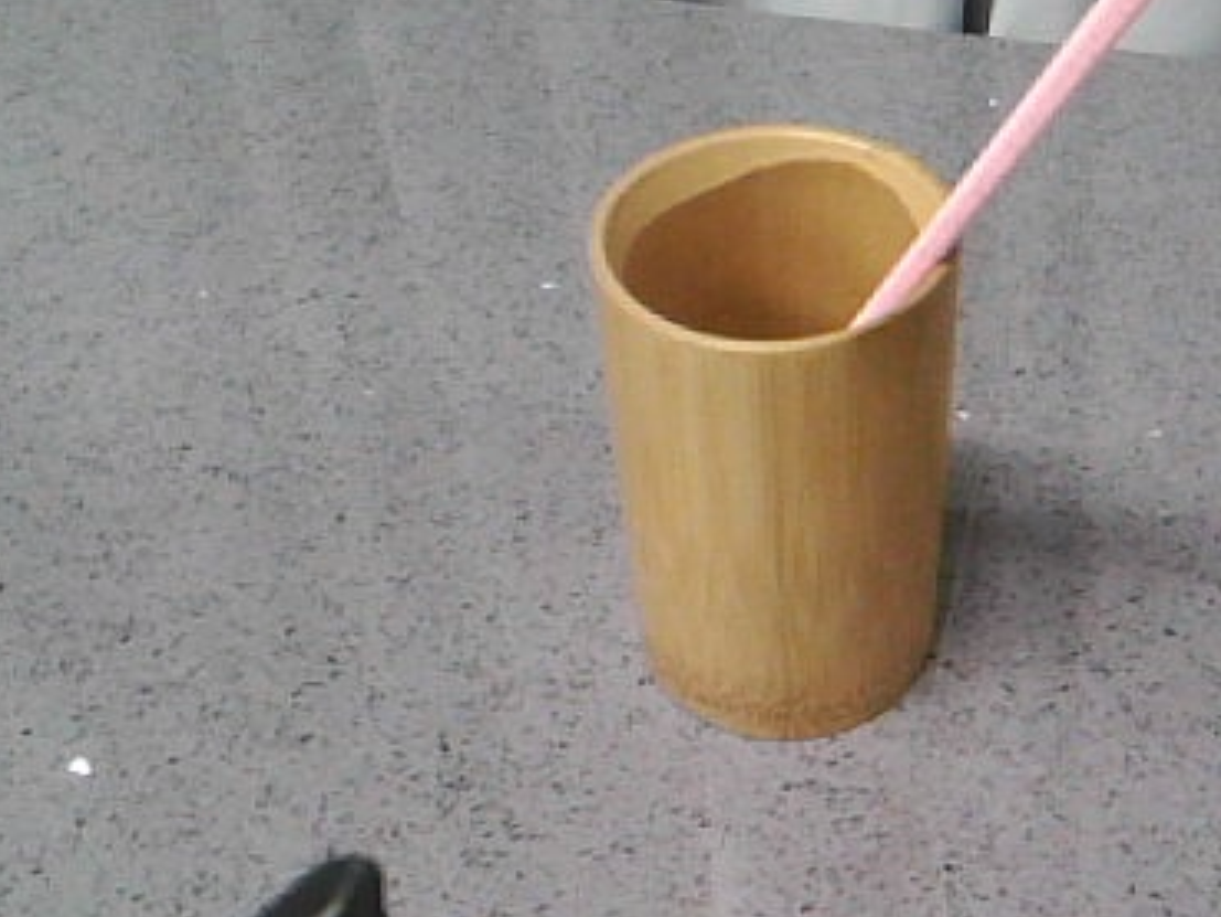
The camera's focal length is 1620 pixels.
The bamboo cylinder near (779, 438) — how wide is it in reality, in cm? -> The width of the bamboo cylinder near (779, 438) is 7.4 cm.
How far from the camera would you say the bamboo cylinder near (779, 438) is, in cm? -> The distance from the camera to the bamboo cylinder near (779, 438) is 33.3 cm.
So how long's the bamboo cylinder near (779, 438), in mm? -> The physical length of the bamboo cylinder near (779, 438) comes to roughly 148 mm.
